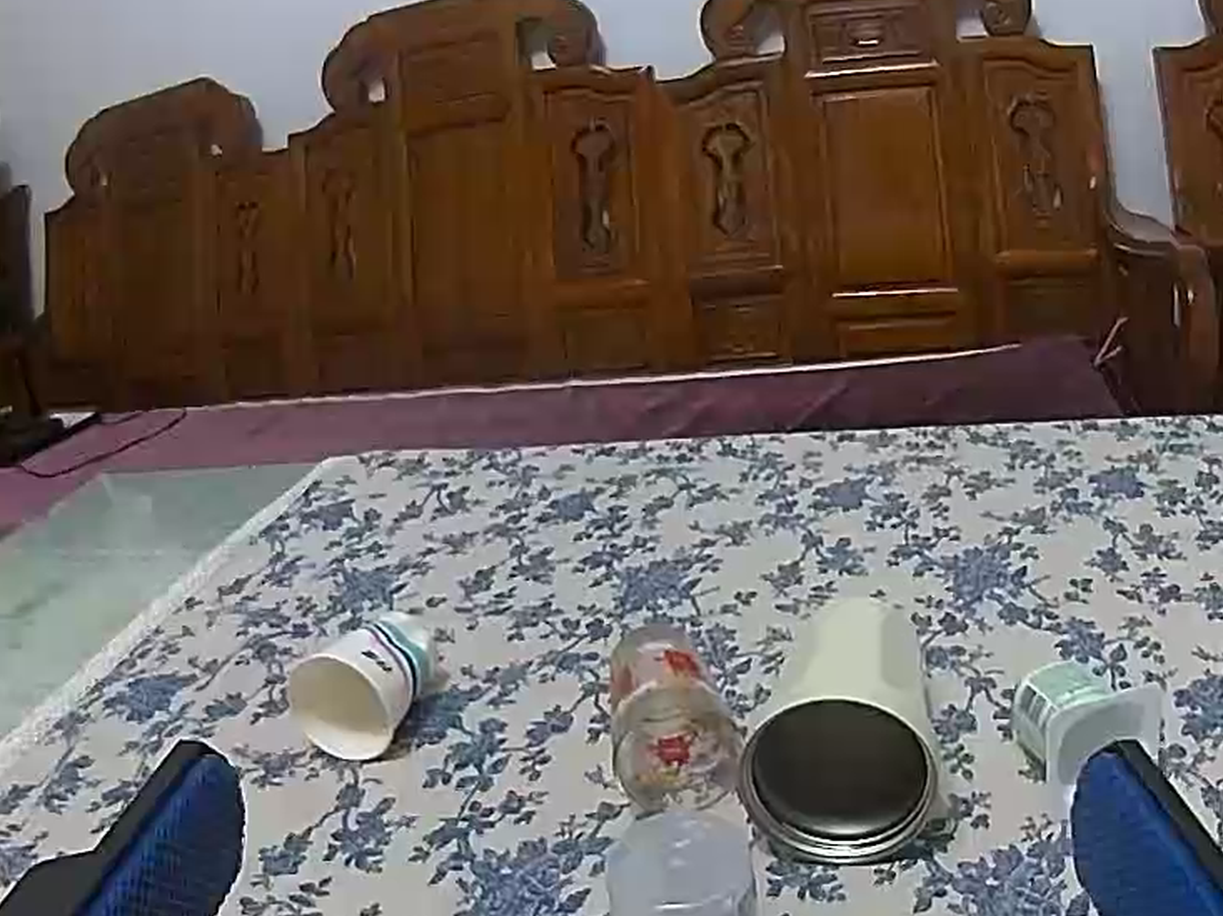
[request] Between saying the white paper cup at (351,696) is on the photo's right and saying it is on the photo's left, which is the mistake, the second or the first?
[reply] the first
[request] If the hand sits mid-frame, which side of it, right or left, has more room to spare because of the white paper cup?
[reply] right
